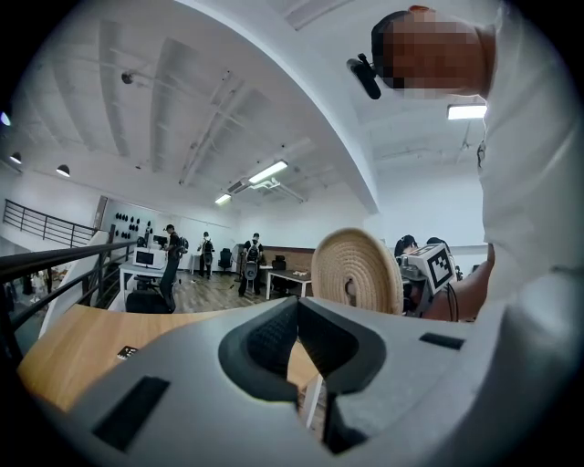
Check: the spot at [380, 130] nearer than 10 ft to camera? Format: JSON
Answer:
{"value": true}
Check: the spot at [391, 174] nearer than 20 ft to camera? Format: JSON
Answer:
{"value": true}
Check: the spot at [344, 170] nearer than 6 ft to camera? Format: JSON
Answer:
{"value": true}
